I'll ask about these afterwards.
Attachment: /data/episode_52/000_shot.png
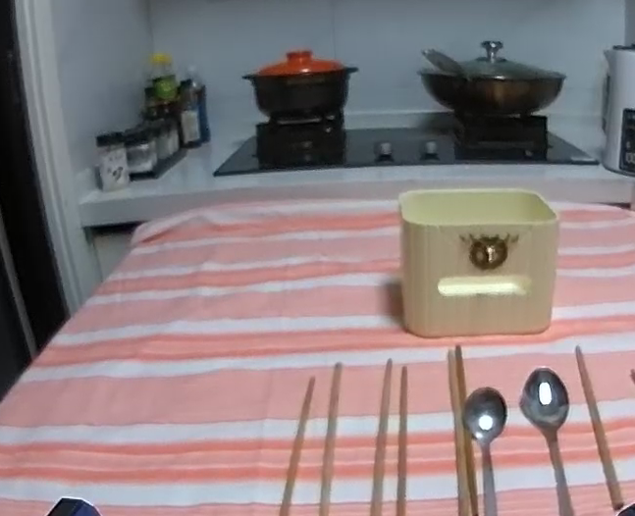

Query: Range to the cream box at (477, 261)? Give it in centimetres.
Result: 58.6
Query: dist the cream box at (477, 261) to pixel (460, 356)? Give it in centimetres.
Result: 9.6
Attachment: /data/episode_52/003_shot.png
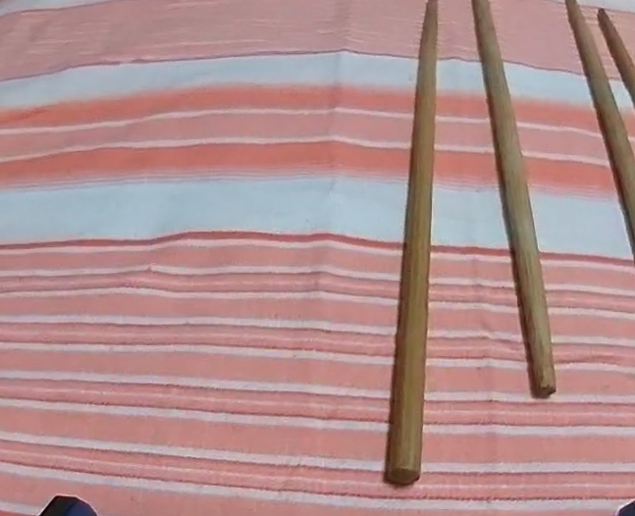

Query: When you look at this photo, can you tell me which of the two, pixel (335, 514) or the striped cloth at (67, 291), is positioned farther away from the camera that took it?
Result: striped cloth at (67, 291)
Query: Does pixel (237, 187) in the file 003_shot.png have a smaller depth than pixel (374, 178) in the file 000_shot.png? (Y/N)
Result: Y
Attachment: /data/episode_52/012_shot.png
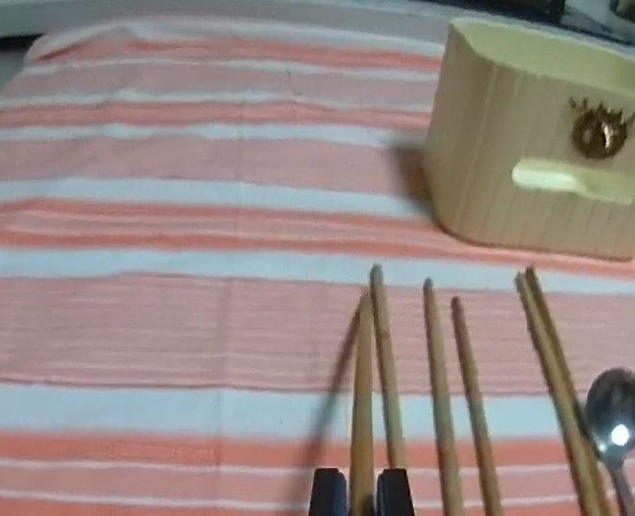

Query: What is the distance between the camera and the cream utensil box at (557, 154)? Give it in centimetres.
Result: 35.4
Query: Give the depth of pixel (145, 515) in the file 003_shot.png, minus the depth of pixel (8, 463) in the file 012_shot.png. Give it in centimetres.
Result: -11.5
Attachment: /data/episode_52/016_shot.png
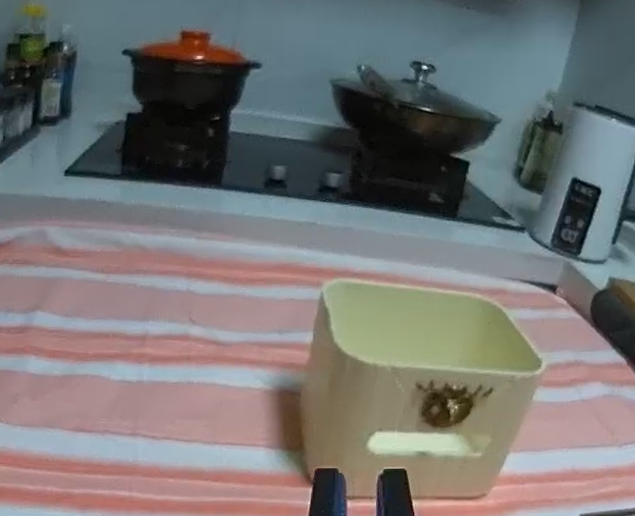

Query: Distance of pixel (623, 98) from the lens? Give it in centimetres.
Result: 111.9
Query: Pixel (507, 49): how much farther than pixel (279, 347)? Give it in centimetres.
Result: 72.6
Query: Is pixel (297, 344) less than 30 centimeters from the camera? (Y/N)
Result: N
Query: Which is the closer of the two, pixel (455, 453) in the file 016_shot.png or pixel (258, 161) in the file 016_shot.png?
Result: pixel (455, 453) in the file 016_shot.png
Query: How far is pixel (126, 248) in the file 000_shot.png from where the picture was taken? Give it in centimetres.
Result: 114.0
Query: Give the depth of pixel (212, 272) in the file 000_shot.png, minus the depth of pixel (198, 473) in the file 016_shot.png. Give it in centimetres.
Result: 40.9
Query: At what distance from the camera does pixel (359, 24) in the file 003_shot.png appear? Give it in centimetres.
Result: 25.0
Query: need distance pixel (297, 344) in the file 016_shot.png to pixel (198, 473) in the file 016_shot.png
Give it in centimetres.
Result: 21.8
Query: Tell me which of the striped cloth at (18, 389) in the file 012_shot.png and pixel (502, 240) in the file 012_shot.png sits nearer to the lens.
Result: striped cloth at (18, 389) in the file 012_shot.png
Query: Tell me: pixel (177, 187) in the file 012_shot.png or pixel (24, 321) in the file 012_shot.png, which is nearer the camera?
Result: pixel (24, 321) in the file 012_shot.png
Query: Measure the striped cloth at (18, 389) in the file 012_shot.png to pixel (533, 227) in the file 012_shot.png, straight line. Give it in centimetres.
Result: 32.2
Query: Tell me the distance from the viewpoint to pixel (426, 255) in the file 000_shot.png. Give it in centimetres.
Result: 59.1
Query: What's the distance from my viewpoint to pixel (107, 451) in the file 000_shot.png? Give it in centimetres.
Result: 47.6
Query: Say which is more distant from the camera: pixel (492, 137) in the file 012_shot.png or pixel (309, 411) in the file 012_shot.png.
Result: pixel (492, 137) in the file 012_shot.png
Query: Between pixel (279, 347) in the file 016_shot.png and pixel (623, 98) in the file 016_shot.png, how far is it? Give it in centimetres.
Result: 94.4
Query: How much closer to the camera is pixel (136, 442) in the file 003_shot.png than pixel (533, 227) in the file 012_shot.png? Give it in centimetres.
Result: 26.7
